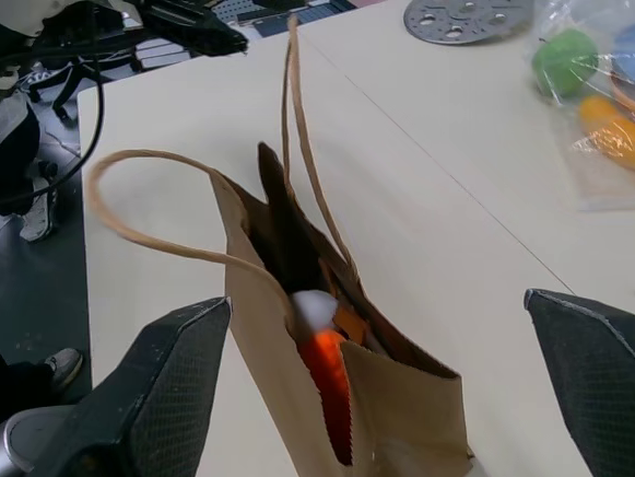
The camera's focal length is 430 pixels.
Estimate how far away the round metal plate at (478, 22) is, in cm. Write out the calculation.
Actual size ≈ 18.6 cm
Edges: (404, 22), (525, 22)
Apparent size = 525 - 404 = 121 px
Depth = focal length * actual size / apparent size = 430 * 18.6 / 121 = 66.1 cm
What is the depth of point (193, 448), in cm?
7.8
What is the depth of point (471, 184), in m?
0.459
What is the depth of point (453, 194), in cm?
45.1
